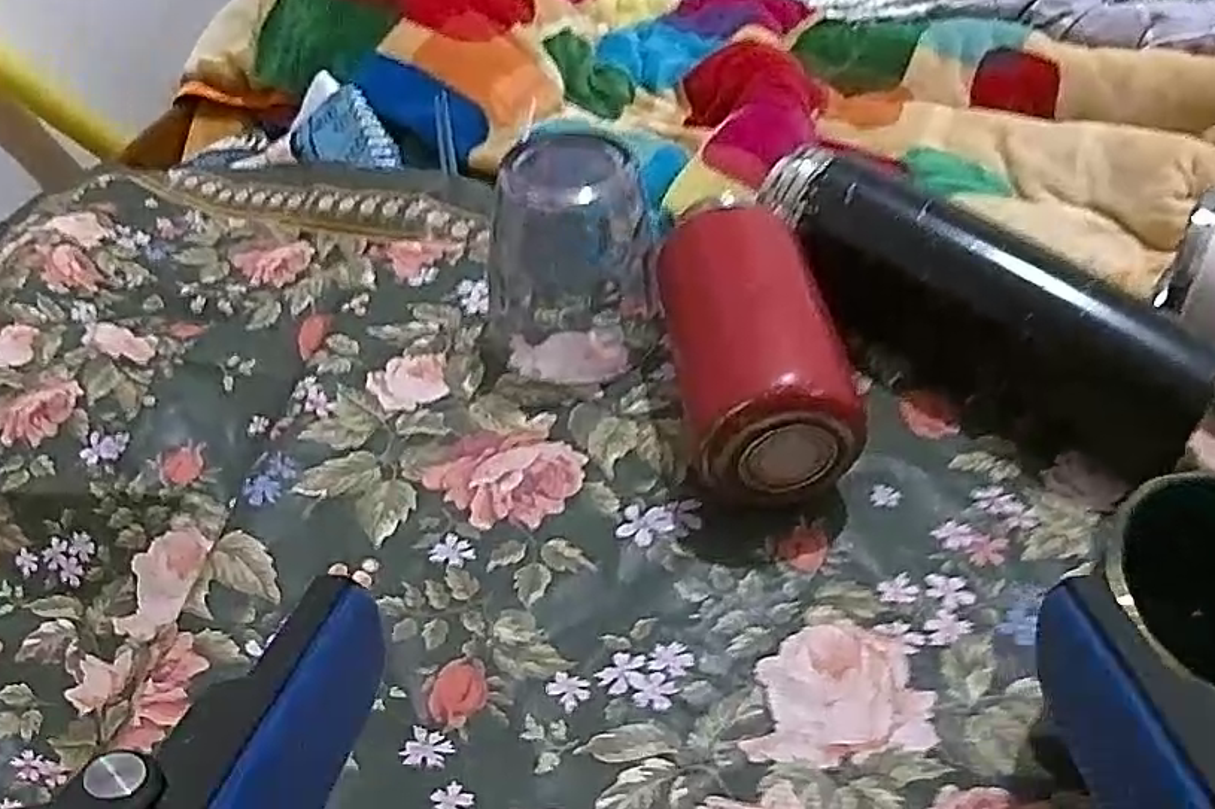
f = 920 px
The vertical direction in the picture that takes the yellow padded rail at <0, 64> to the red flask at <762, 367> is down.
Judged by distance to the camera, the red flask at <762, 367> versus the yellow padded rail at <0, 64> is closer.
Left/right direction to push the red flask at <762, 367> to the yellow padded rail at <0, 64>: left.
